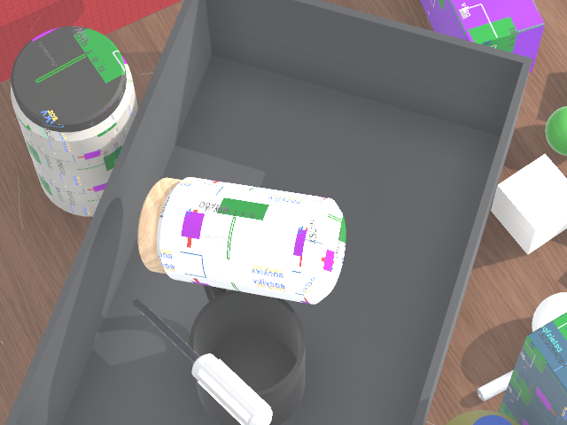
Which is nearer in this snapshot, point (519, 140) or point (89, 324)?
point (89, 324)

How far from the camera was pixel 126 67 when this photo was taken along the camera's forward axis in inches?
43.27

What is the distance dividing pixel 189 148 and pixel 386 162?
0.158 m

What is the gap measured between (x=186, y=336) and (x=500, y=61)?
31.1 centimetres

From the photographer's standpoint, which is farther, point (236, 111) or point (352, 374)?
point (236, 111)

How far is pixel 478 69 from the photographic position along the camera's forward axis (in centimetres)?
114.1

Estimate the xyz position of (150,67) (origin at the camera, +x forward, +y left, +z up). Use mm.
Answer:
(1255, 110, 119)

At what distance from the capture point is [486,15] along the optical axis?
3.885 feet

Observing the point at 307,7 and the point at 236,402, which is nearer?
the point at 236,402

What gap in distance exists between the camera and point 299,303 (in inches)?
45.76

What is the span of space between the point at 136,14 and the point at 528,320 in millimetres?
746

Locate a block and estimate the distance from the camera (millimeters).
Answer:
(532,204), 1147 millimeters

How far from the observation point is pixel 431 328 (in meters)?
1.152

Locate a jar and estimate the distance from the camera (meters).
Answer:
(243, 238), 1.023 meters

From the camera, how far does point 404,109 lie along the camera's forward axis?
1.232 m

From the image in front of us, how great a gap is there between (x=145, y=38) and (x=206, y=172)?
0.137 metres

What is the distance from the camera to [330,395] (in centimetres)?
113.1

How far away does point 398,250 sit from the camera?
3.870ft

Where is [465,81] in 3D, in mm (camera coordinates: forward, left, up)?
(1162, -139, 100)
